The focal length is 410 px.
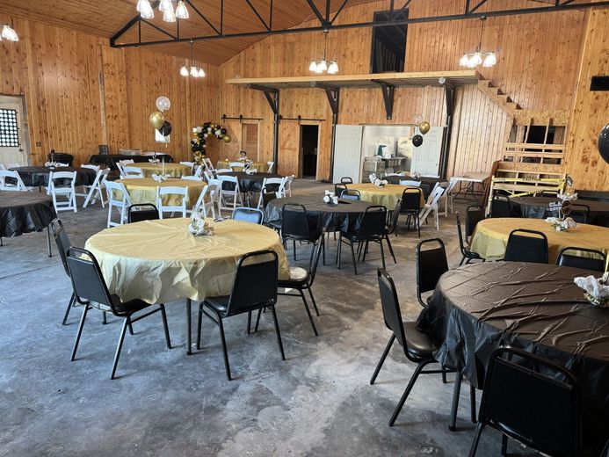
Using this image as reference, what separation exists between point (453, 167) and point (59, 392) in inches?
464

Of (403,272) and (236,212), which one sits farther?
(403,272)

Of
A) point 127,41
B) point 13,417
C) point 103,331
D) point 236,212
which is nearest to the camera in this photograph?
point 13,417

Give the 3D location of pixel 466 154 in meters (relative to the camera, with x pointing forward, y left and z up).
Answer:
(11.96, -4.75, 2.18)

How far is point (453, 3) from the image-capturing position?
11523mm

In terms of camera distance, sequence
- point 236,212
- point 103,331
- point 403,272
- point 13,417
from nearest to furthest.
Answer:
point 13,417
point 103,331
point 236,212
point 403,272

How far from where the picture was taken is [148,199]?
20.5 feet

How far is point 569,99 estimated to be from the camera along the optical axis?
10344 mm

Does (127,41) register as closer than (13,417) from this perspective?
No

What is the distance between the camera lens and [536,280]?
101 inches

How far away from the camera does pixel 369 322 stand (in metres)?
3.60

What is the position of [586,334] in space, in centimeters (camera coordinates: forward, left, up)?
(185, -129, -48)

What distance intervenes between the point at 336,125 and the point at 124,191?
912 cm

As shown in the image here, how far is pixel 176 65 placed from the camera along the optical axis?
13.8 metres

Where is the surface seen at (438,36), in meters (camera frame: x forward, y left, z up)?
(11.85, -3.89, 5.59)

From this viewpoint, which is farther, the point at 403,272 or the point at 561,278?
the point at 403,272

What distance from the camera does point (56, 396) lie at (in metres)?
2.42

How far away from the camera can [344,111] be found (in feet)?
45.2

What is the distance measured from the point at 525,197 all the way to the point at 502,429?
551 centimetres

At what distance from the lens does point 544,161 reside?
10.1m

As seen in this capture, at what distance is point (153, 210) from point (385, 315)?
2926 mm

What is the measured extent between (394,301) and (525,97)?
36.1 ft

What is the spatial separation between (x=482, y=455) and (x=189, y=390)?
1701mm
